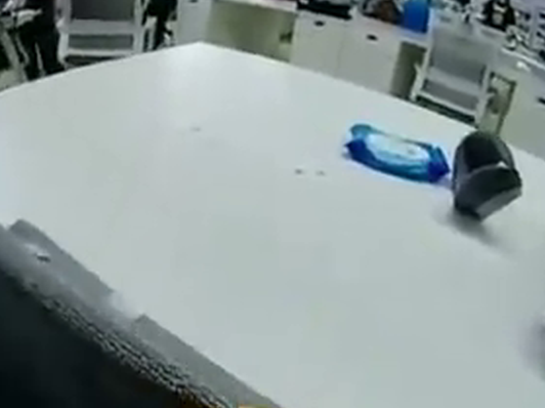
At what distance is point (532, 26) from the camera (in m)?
5.083

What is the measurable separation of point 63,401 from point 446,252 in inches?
18.13

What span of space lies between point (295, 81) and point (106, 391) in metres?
0.972

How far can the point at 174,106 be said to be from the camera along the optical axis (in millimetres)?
758

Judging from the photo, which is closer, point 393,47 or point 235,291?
point 235,291

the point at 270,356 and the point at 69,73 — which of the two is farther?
the point at 69,73

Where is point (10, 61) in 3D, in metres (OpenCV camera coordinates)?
(-1.537, -0.895, 2.022)

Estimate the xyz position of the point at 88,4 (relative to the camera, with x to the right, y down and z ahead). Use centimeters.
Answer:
(-95.5, -110.6, 190.1)

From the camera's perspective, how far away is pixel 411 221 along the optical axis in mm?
539

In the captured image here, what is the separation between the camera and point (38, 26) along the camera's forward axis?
203.2 cm

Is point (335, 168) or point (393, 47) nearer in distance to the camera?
point (335, 168)

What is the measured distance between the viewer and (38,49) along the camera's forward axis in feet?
6.864

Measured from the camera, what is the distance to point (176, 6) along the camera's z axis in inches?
131.78

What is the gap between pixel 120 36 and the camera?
2.127 meters

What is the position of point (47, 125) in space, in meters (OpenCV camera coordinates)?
(-0.381, -0.141, 0.628)

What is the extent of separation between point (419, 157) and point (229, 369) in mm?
505

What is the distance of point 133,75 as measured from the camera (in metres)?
0.912

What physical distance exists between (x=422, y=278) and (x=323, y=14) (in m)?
2.805

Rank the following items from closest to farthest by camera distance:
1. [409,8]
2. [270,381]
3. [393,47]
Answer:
1. [270,381]
2. [393,47]
3. [409,8]

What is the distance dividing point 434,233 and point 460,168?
0.180 meters

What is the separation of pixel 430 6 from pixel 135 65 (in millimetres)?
3073

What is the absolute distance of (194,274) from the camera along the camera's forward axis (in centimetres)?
38.7

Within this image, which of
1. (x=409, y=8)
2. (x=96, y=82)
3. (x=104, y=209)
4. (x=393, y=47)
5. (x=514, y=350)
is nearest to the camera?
(x=514, y=350)
